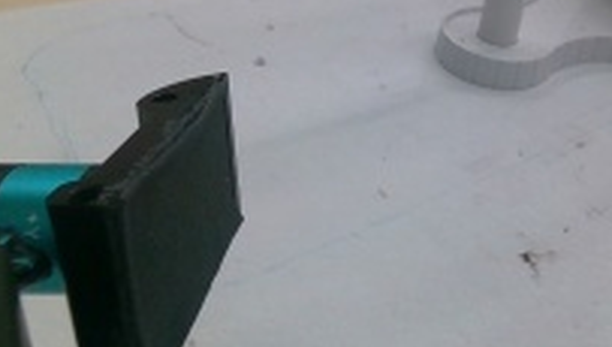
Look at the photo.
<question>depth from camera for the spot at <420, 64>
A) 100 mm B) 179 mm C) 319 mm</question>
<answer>C) 319 mm</answer>
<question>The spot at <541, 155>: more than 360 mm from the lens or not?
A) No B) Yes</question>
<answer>A) No</answer>
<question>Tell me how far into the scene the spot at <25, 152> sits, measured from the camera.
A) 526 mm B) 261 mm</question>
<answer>B) 261 mm</answer>
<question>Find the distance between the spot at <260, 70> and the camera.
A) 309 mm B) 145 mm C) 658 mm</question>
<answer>A) 309 mm</answer>
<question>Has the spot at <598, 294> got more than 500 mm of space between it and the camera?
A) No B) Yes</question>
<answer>A) No</answer>
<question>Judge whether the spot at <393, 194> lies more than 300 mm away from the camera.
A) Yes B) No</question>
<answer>B) No</answer>
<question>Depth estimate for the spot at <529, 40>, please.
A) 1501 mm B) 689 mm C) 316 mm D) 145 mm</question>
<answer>C) 316 mm</answer>
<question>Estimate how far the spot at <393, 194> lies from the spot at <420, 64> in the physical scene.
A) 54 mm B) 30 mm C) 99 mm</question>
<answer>C) 99 mm</answer>
